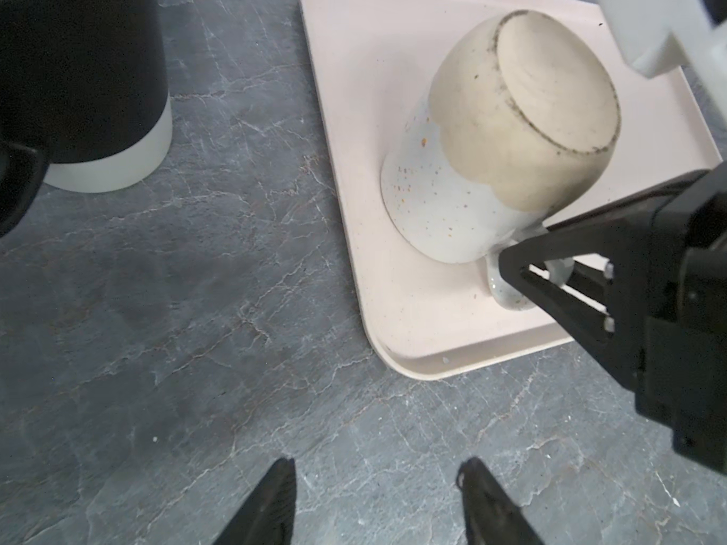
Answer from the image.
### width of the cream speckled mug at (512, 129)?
Probably around 7.7 cm.

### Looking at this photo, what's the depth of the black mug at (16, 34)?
I'd estimate 8.8 cm.

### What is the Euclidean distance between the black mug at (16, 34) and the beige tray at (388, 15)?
Estimated: 22.7 cm.

